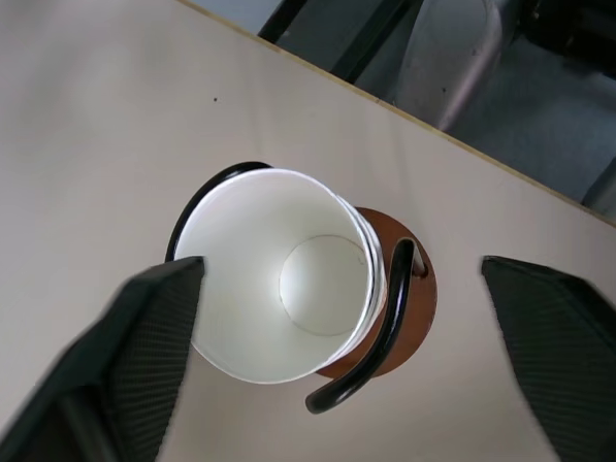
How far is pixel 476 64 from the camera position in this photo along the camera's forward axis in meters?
0.49

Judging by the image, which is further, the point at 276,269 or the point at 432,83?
the point at 432,83

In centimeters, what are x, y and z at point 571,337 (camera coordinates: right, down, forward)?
(4.5, 1.8, 7.0)

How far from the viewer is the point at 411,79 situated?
0.55m

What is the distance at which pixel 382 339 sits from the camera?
134mm

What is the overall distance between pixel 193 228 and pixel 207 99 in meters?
0.18

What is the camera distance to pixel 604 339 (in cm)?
6.3

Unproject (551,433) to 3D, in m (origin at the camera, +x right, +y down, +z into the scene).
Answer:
(0.046, 0.038, 0.076)

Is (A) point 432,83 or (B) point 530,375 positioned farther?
(A) point 432,83

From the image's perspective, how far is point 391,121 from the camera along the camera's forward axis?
10.39 inches

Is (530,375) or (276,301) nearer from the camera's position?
(530,375)

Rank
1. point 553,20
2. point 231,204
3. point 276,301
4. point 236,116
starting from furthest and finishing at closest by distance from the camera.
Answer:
point 553,20, point 236,116, point 276,301, point 231,204

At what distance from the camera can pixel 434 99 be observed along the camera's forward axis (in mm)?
542

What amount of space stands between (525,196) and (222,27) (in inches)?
9.80

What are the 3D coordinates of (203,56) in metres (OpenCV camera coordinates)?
(-0.081, -0.136, 0.314)

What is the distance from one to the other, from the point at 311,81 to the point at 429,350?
0.632 feet

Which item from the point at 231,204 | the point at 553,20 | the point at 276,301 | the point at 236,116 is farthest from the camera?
the point at 553,20

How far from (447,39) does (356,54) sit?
17.27 inches

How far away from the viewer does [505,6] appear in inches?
17.29

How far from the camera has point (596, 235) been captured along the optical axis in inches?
8.78

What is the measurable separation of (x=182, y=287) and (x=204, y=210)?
0.08 meters

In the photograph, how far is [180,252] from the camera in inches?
6.10

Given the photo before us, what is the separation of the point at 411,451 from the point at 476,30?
43.6cm
